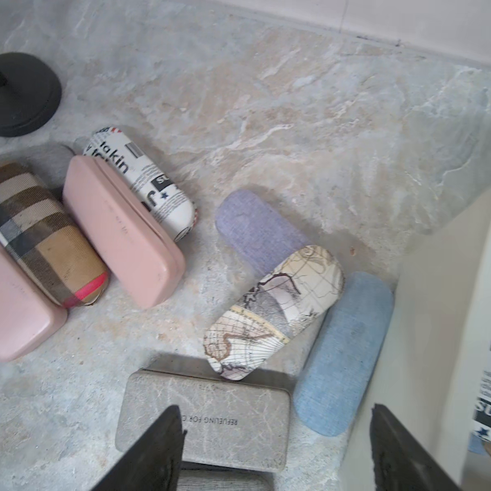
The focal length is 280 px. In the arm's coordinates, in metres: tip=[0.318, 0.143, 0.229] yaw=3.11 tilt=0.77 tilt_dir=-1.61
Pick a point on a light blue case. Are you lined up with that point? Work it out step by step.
Light blue case: at (343, 356)
Spot straight below the gripper: (271, 372)
Error right in the image ≈ 0.070 m
Error up in the image ≈ 0.016 m
Image right, in the arm's axes = (cos(yaw), sin(yaw)) = (cos(3.11), sin(3.11)) = (-1.000, 0.032)
Image up, in the arm's axes = (-sin(yaw), cos(yaw)) = (-0.032, -1.000)
Move = error right · image right + error up · image up = 0.070 · (-1.000, 0.032) + 0.016 · (-0.032, -1.000) = (-0.071, -0.014) m
Goal = tip + move = (0.318, 0.143) + (-0.071, -0.014) = (0.247, 0.129) m
Length of the move = √((-0.071)² + (-0.014)²) = 0.072 m
Lined up (within 0.02 m)? 0.072 ≥ 0.02, so no
